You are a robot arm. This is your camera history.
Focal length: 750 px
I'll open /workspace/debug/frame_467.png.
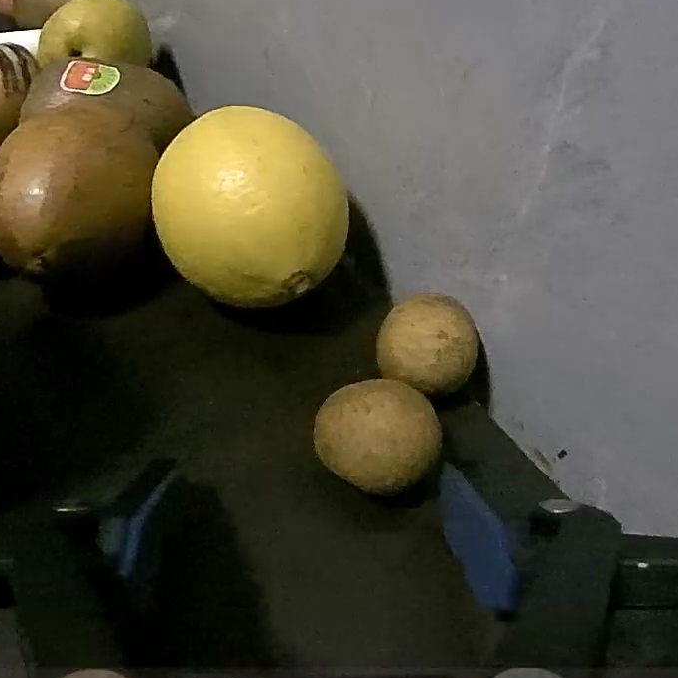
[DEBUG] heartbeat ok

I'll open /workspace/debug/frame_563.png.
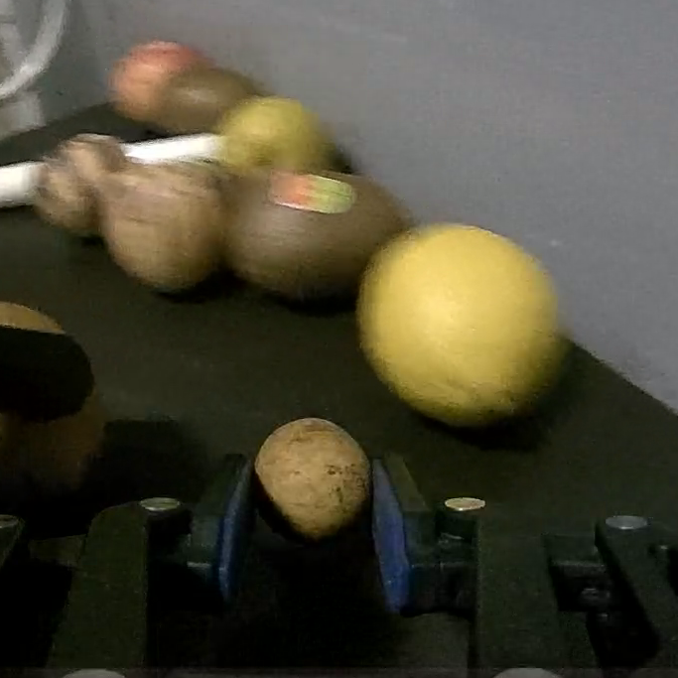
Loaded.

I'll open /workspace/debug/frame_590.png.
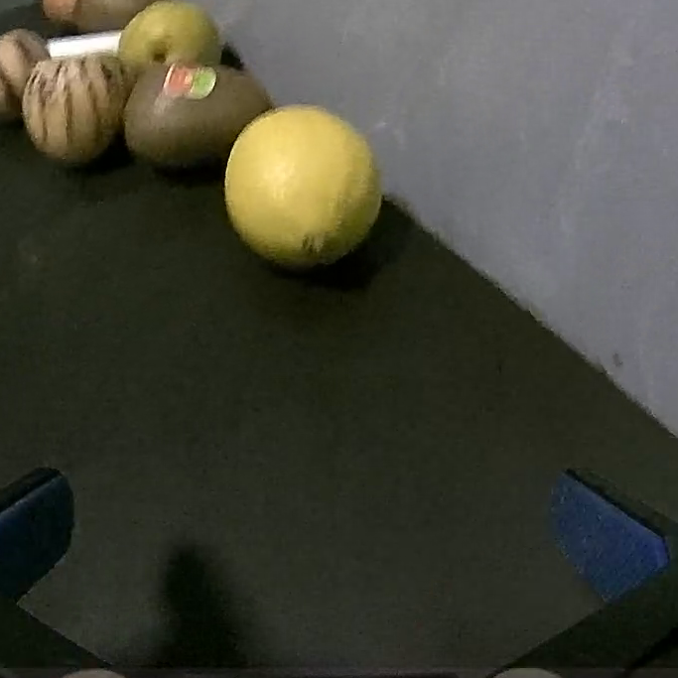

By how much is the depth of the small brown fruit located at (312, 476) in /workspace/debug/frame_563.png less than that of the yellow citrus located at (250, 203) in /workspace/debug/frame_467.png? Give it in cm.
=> 5.1
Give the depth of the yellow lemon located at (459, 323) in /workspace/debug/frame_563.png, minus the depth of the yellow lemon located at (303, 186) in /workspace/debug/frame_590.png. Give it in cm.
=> -5.6
